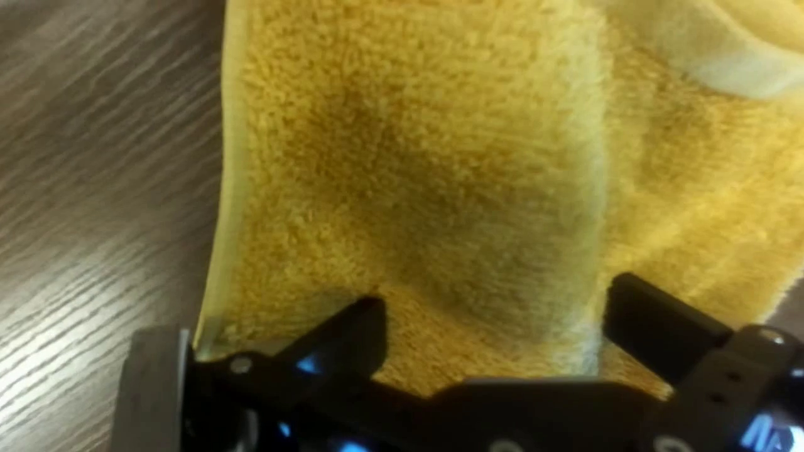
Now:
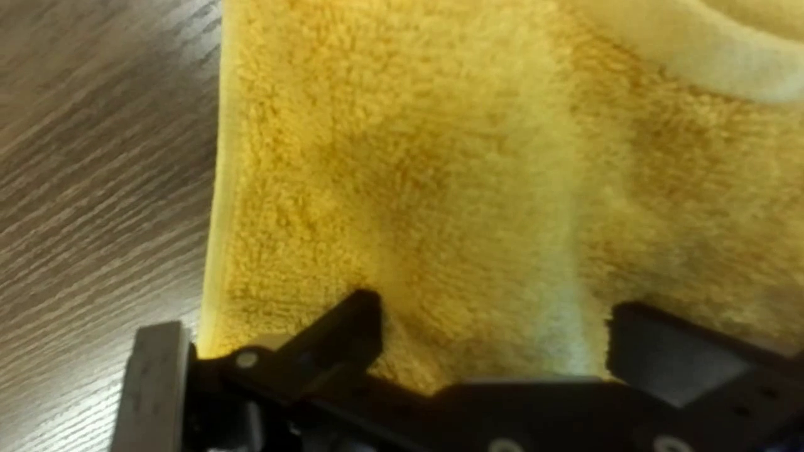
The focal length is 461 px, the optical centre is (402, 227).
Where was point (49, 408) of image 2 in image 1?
out of view
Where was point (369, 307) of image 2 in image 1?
moved
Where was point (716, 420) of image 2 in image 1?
on the gripper
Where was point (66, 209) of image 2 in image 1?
out of view
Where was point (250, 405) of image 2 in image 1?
on the gripper
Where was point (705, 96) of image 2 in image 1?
moved
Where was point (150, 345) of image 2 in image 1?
on the gripper
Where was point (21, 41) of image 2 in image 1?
out of view
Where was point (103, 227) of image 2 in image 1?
out of view
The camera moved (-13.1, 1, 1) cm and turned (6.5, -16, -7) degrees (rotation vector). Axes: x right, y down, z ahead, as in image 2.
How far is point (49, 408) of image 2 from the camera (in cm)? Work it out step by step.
In image 1: out of view, so can't triangulate
Depth by eye: about 18.2 cm
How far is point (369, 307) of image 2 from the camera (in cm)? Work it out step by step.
In image 1: it moved, so can't triangulate
Depth by eye: about 13.2 cm
